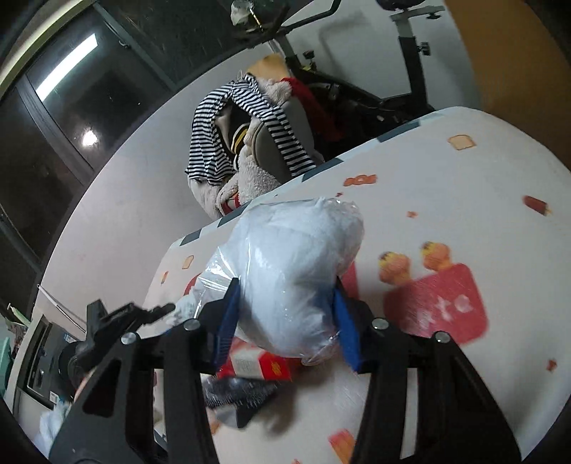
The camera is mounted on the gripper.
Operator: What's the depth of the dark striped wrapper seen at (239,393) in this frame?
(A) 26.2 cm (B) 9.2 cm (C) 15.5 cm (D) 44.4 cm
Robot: (C) 15.5 cm
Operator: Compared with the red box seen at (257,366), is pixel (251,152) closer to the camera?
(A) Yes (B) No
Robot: (B) No
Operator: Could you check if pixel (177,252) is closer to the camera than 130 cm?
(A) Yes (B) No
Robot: (A) Yes
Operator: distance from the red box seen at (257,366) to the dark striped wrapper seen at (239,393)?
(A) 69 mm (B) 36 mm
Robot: (B) 36 mm
